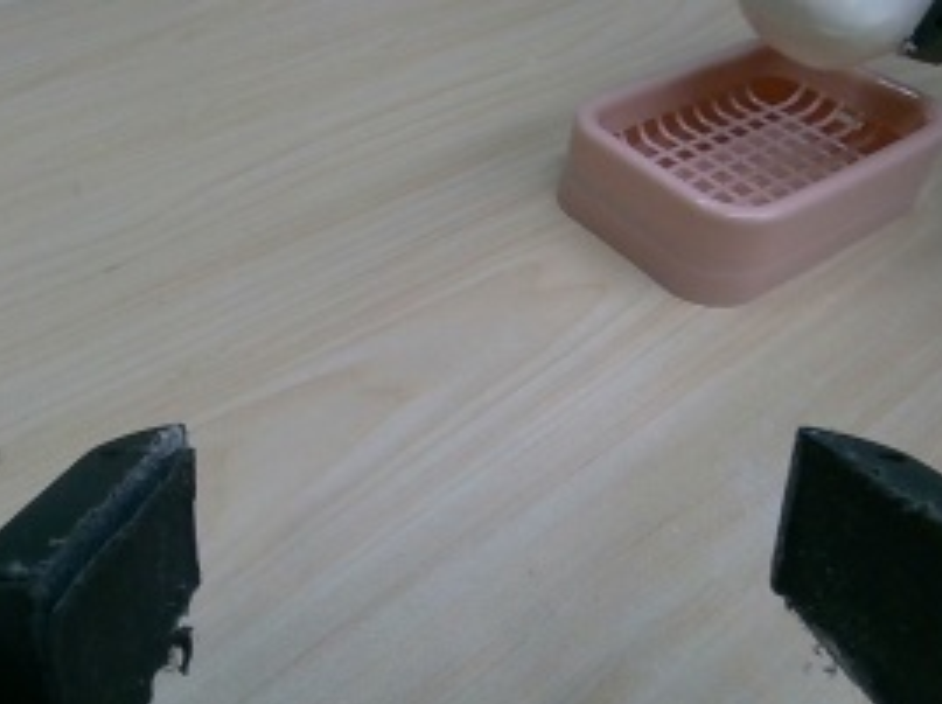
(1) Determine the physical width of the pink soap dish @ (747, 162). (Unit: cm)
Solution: 12.9
